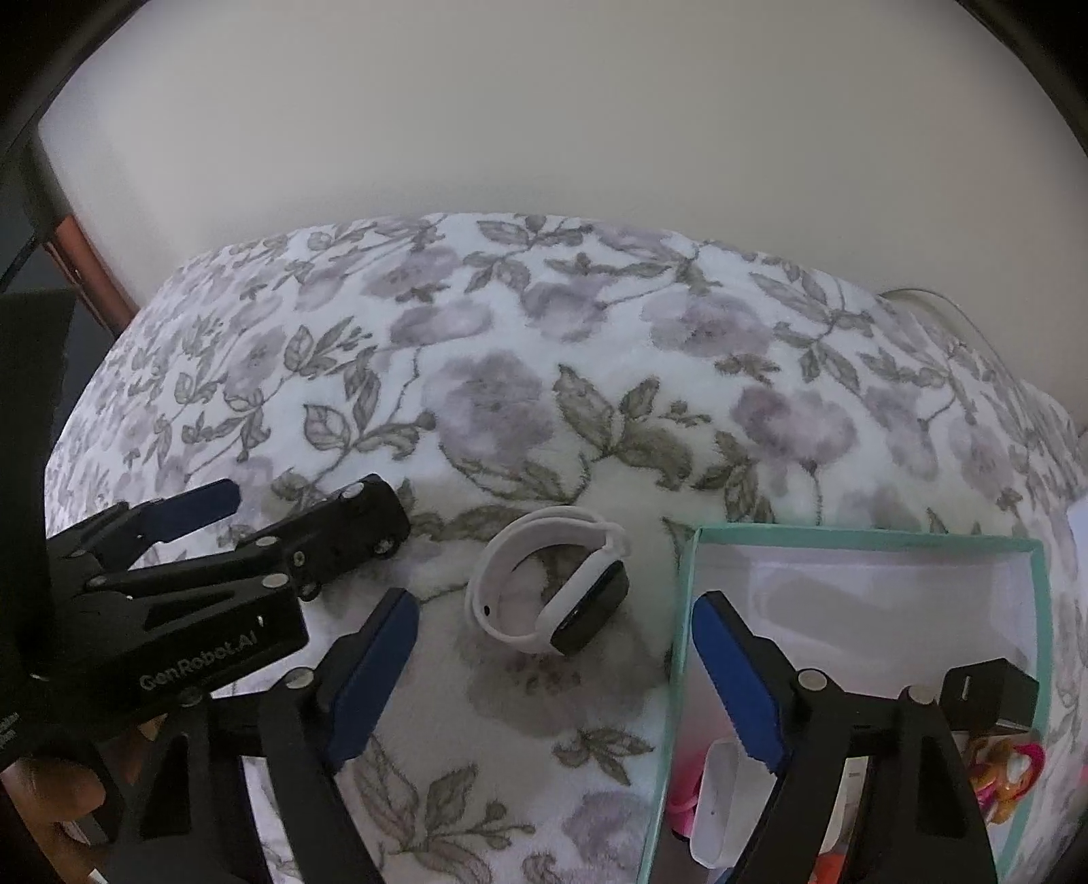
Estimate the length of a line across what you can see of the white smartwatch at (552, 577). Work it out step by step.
Actual size ≈ 5.6 cm
Endpoints: (518, 649), (585, 509)
Size in the image = √((585 - 518)² + (649 - 509)²) = 155 px
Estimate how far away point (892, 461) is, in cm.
16.8
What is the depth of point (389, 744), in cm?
13.5
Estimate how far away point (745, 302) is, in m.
0.23
